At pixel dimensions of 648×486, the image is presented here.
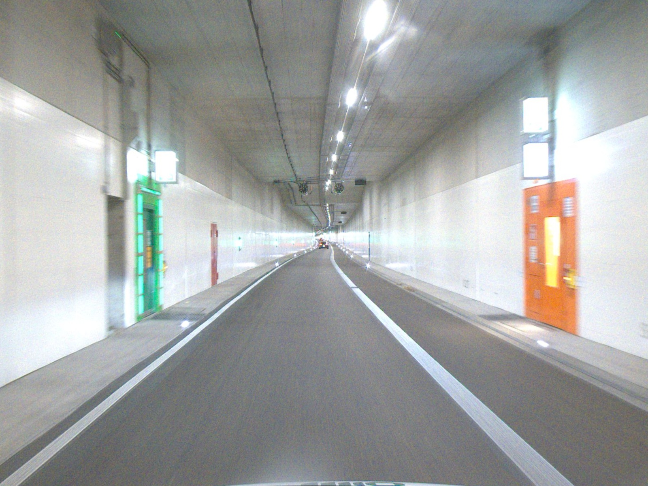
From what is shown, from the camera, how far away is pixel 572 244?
11020mm

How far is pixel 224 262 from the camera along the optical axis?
78.9 ft

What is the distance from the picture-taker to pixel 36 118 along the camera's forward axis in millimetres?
7412

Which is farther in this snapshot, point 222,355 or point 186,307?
point 186,307

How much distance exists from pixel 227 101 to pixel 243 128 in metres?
3.98

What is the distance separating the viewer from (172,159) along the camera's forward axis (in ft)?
42.1

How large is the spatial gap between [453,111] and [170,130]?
8134 millimetres

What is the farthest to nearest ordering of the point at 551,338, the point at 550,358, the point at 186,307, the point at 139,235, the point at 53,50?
the point at 186,307 → the point at 139,235 → the point at 551,338 → the point at 550,358 → the point at 53,50

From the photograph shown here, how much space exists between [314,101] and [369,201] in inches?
1353

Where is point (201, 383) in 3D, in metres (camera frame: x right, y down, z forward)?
(-1.34, 1.46, 7.15)

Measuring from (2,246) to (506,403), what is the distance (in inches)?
206

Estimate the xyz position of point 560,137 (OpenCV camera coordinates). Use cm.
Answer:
(413, -175, 1146)

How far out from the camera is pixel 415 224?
26972 millimetres

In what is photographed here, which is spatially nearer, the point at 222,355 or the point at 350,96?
the point at 222,355

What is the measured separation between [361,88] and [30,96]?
9609mm

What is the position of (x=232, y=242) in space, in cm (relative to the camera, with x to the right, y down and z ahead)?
(-371, -1, 2658)

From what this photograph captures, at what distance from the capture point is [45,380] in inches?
276

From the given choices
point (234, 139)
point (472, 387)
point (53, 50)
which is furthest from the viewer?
point (234, 139)

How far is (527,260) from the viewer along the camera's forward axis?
43.3 feet

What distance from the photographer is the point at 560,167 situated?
11469 mm

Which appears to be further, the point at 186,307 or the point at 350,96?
the point at 350,96

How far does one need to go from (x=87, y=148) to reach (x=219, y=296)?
30.4 feet

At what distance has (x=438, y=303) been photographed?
676 inches
